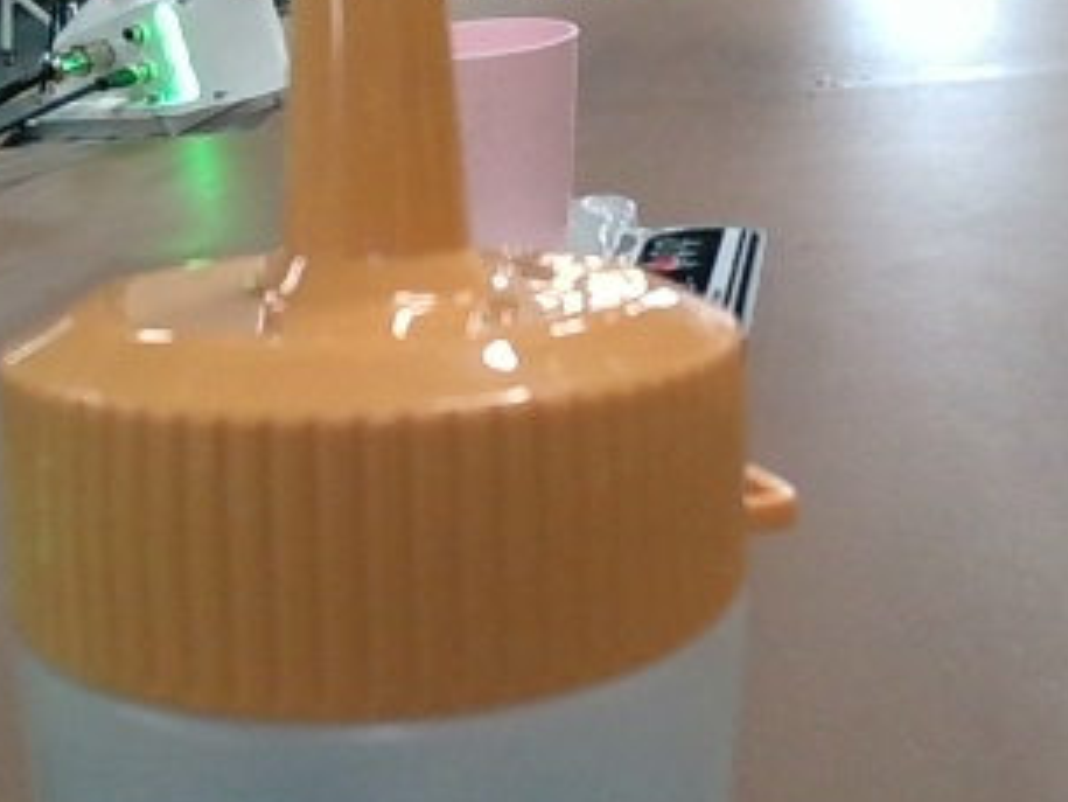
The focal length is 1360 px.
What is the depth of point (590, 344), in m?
0.088
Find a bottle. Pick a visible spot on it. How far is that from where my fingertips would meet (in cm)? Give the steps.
Where the fingertips would meet: pixel (455, 783), depth ≈ 16.4 cm
Bottle: pixel (369, 600), depth ≈ 7.9 cm
Ahead = object depth - fingertip depth = 7.9 - 16.4 = -8.5 cm
Right of the fingertips ≈ 0.1 cm
Down from the fingertips ≈ -4.2 cm
Straight-line distance = √(ahead² + right² + down²) = √((-8.5)² + 0.1² + (-4.2)²) = 9.5 cm
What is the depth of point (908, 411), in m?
0.440
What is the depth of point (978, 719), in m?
0.291
